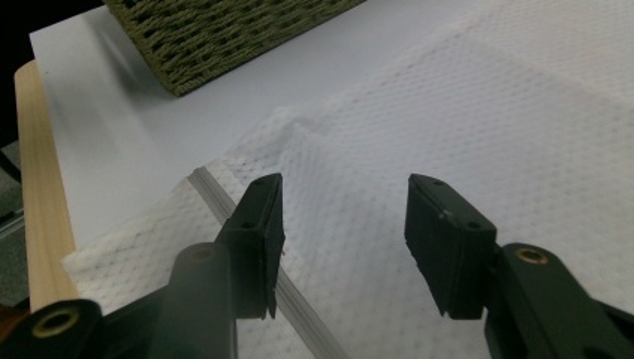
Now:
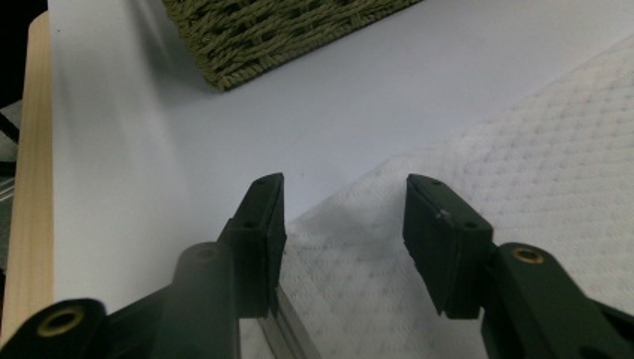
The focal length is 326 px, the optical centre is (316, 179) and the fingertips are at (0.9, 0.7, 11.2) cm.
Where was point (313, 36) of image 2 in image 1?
[239, 55]
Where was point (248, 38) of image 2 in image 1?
[193, 59]
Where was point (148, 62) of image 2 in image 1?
[122, 84]
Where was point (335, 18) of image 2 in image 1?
[251, 43]
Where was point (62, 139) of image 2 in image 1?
[64, 146]
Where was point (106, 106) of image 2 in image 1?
[94, 116]
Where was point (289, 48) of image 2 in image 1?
[222, 64]
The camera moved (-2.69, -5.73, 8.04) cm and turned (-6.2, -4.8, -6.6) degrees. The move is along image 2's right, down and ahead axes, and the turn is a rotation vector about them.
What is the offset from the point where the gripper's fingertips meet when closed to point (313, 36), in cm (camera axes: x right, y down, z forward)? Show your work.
Match in image 1: (239, 55)
Lens distortion: small
With the camera's turn undone = (239, 55) rotated by (6.2, 4.8, 6.6) degrees = (281, 8)
Shift in x = 281 - 313 = -32 px
Pixels from centre = 281 - 316 = -35 px
Depth = (focal length × move right - pixels from centre × move ahead) / shift = (326 × (-2.69) - (-35) × 8.04) / (-32) = (-876.94 - (-281.4)) / (-32) = -595.54 / (-32) = 18.6 cm
Right of the camera = (x - centre x) × depth / focal length = (313 - 316) × 18.6 / 326 = -0.2 cm
Down from the camera = (y - centre y) × depth / focal length = (36 - 179) × 18.6 / 326 = -8.2 cm
From the fingertips = (right, down, depth) - fingertips = (-0.2, -8.2, 18.6) - (0.9, 0.7, 11.2) = (-1.1, -8.9, 7.4) cm
Between the fingers? no
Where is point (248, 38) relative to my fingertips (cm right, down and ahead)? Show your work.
Match in image 1: (193, 59)
Lens distortion: small
With the camera's turn undone = (193, 59) rotated by (6.2, 4.8, 6.6) degrees = (235, 9)
Shift in y = 9 - 38 = -29 px
Pixels from centre = 9 - 179 = -170 px
Depth = (focal length × move down - pixels from centre × move ahead) / shift = (326 × (-5.73) - (-170) × 8.04) / (-29) = (-1867.98 - (-1366.8)) / (-29) = -501.18 / (-29) = 17.3 cm
Right of the camera = (x - centre x) × depth / focal length = (248 - 316) × 17.3 / 326 = -3.6 cm
Down from the camera = (y - centre y) × depth / focal length = (38 - 179) × 17.3 / 326 = -7.5 cm
From the fingertips = (right, down, depth) - fingertips = (-3.6, -7.5, 17.3) - (0.9, 0.7, 11.2) = (-4.5, -8.2, 6.1) cm
Between the fingers? no
